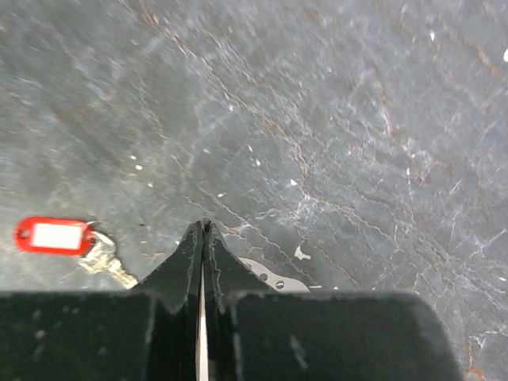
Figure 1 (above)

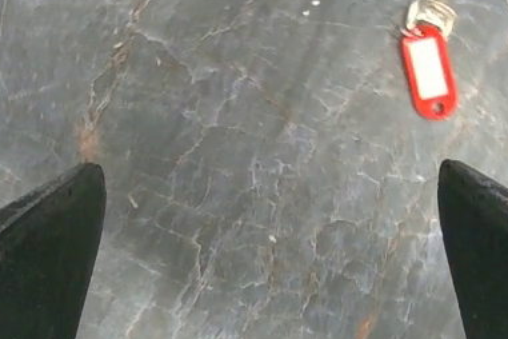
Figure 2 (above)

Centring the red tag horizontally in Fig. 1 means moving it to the right.
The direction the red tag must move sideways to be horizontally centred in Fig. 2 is left.
